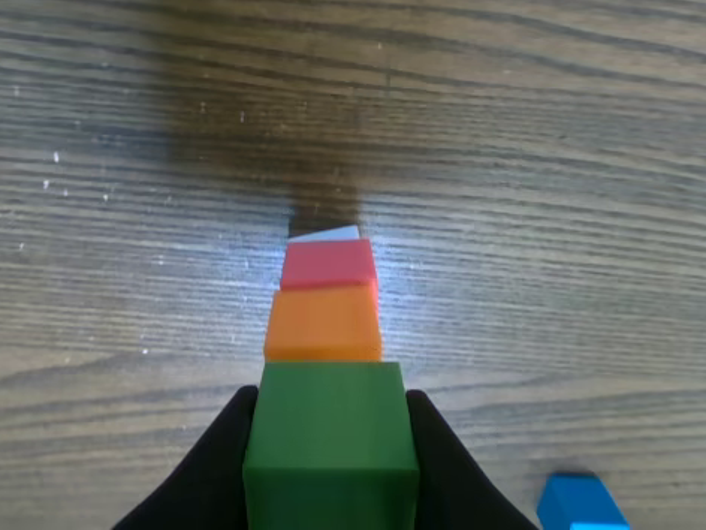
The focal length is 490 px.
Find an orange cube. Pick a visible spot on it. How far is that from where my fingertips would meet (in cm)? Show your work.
Where the fingertips would meet: at (333, 410), depth: about 9.8 cm
Orange cube: at (322, 327), depth: about 11.3 cm
Forward = object depth - fingertip depth = 11.3 - 9.8 = 1.5 cm
Right of the fingertips: about -0.2 cm
Down from the fingertips: about -1.5 cm
Straight-line distance = sqrt(forward^2 + right^2 + down^2) = sqrt(1.5^2 + (-0.2)^2 + (-1.5)^2) = 2.1 cm
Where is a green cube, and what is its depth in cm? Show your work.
Pixel: (332, 472)
Edges: (249, 446), (413, 446)
Apparent span = 413 - 249 = 164 px
Actual span: about 2.6 cm
Depth = focal length * actual span / apparent span = 490 * 2.6 / 164 = 7.8 cm
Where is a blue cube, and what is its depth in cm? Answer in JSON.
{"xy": [578, 506], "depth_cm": 21.6}
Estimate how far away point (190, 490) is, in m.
0.07
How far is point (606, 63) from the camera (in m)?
0.16
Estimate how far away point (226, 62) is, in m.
0.15
